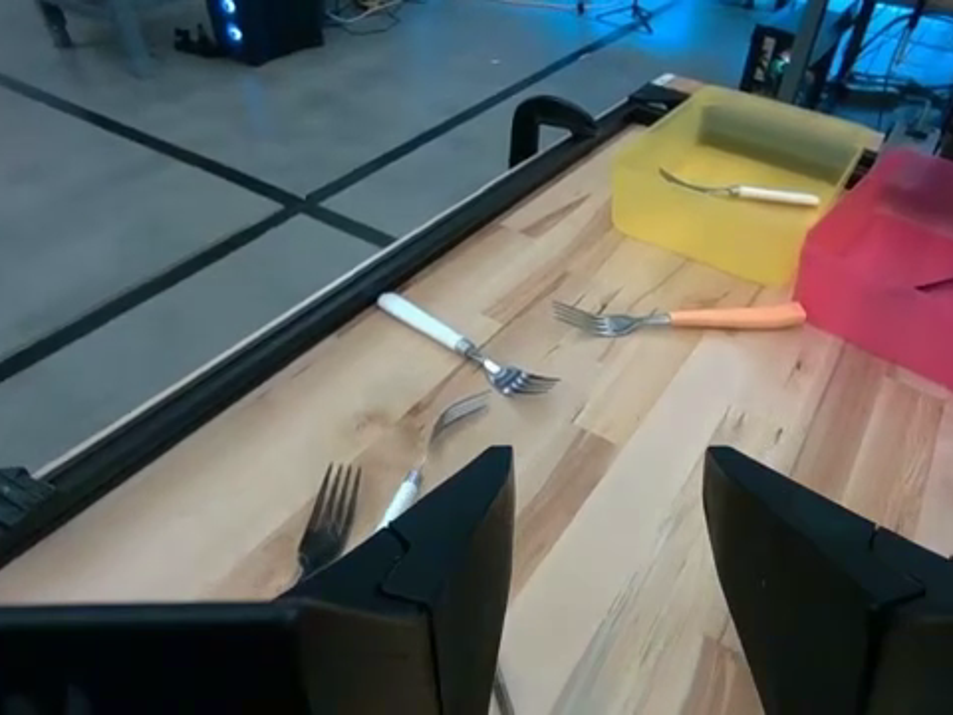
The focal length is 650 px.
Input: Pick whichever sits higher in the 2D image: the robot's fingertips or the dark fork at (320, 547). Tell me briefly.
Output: The robot's fingertips are higher in the 2D image.
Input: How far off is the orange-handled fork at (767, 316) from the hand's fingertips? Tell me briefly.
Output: The orange-handled fork at (767, 316) lies roughly 42.5cm from the fingertips.
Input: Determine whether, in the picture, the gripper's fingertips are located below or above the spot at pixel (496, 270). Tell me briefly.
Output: In the picture, the gripper's fingertips are below the spot at pixel (496, 270).
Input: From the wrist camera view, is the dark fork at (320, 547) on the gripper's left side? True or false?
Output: True.
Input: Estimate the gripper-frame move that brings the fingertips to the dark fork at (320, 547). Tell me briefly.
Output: Shift 13.5cm left, 15.5cm down and 19.4cm forward.
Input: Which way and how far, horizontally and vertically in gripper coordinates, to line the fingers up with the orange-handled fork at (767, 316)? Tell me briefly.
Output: It's 15.7cm right and 8.1cm down.
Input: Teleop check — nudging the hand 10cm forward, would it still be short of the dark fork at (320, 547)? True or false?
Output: True.
